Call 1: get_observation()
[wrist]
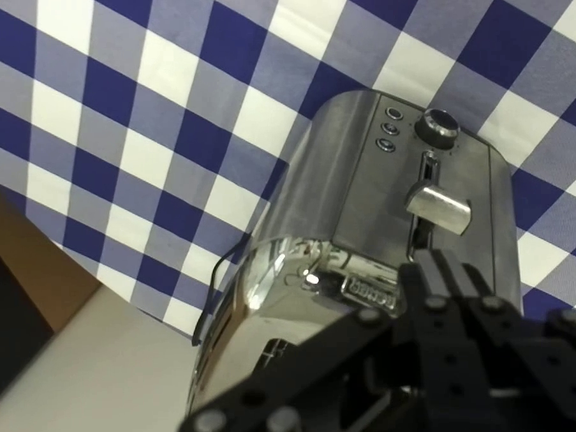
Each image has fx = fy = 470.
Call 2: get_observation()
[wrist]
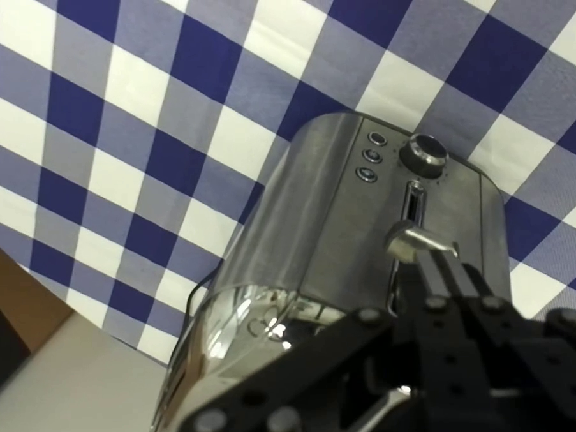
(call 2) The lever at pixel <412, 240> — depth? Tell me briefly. 0.187 m from the camera.
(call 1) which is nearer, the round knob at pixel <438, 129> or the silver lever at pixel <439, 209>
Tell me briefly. I'd say the silver lever.
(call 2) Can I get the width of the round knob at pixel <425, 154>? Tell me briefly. That'd be about 0.026 m.
